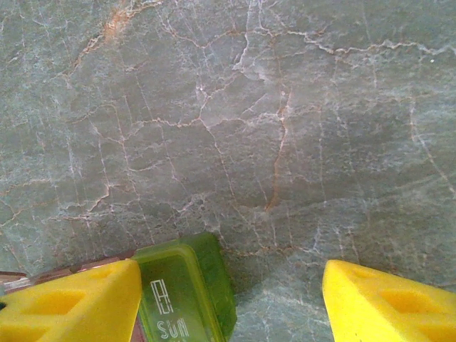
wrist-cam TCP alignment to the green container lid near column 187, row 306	Left: 1.4 cm; down: 0.6 cm.
